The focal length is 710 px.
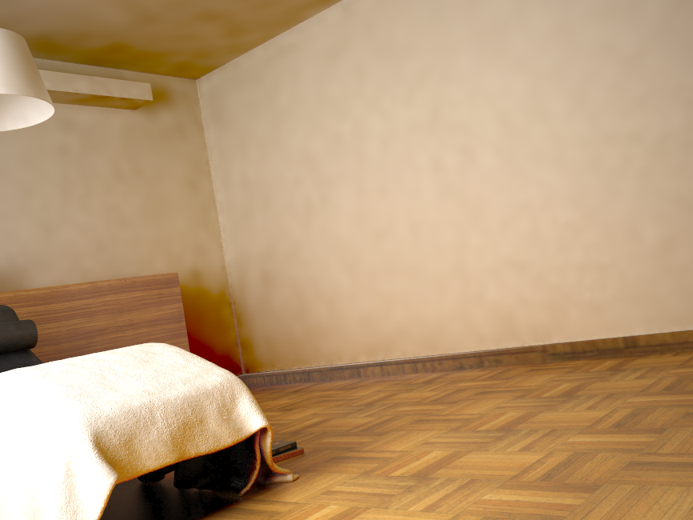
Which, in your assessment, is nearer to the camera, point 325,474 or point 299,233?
point 325,474

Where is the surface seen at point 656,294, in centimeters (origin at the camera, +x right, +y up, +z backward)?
(151, -17, -351)

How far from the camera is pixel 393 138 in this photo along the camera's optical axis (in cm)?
443

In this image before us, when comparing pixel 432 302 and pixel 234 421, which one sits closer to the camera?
pixel 234 421

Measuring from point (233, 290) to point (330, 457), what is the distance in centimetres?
309

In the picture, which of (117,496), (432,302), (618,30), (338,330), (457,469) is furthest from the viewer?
(338,330)

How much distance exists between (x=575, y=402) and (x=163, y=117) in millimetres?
3793

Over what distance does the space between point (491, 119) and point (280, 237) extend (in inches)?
73.1

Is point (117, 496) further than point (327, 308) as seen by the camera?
No

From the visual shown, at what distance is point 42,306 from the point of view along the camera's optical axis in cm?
395

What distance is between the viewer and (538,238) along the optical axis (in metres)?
3.87

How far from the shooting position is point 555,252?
3816 mm

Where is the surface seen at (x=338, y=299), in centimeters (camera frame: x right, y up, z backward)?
(-6, -27, -483)

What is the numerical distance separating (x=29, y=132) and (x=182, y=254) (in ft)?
4.52

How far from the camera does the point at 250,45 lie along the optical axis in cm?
508

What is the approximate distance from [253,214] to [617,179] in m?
2.70

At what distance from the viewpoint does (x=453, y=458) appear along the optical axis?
7.38ft

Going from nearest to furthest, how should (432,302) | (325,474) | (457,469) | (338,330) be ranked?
1. (457,469)
2. (325,474)
3. (432,302)
4. (338,330)

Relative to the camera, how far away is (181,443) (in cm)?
201

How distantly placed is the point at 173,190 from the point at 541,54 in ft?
9.42

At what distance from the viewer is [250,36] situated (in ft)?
16.1

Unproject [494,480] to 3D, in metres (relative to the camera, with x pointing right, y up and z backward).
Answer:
(0.39, -0.58, -1.95)

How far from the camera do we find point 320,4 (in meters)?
4.59
